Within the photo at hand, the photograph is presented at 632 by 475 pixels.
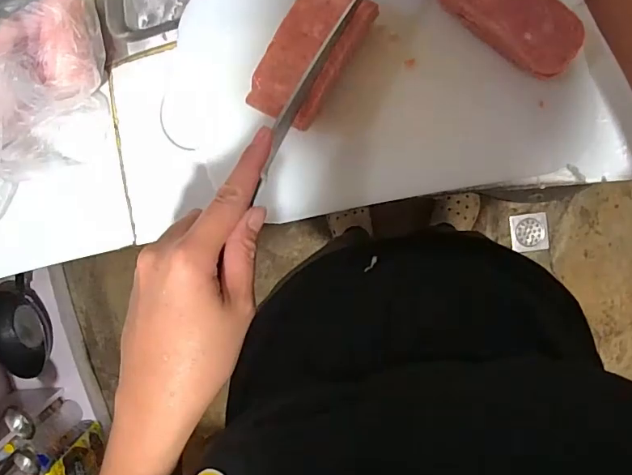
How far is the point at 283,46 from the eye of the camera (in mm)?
286

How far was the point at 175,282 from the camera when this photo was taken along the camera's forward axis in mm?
237

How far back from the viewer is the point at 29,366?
1361mm

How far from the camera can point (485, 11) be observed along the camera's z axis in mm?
277

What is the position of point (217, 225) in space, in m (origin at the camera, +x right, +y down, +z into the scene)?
(-0.050, -0.007, 0.251)

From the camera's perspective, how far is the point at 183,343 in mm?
238

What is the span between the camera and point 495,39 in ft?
0.953

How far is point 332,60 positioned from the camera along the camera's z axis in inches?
11.24

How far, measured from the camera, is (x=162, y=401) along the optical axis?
24.0 centimetres

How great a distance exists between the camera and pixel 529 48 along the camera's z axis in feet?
0.915
